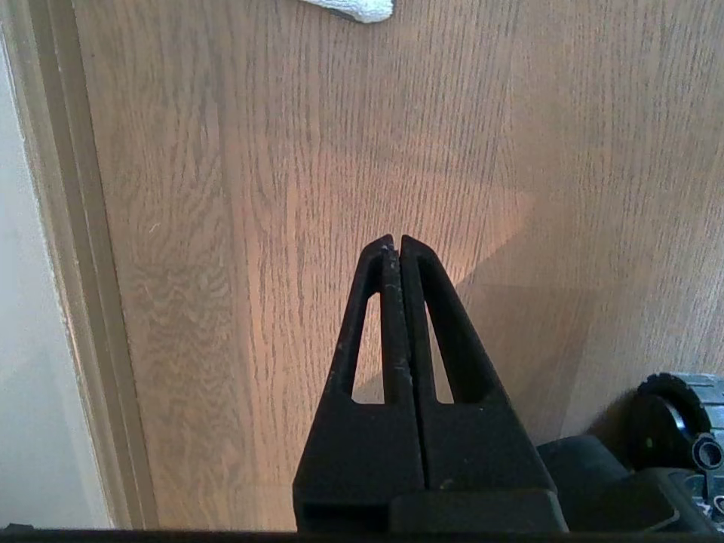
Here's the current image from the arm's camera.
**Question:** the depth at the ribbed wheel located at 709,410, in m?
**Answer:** About 0.446 m

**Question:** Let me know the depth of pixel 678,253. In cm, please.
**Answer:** About 49.3 cm

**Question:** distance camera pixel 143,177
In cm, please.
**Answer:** About 46.2 cm

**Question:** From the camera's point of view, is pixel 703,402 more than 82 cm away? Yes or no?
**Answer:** No

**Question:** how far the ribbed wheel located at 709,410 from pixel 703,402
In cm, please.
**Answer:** About 0.8 cm

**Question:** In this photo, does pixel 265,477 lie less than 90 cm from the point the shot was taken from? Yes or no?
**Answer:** Yes

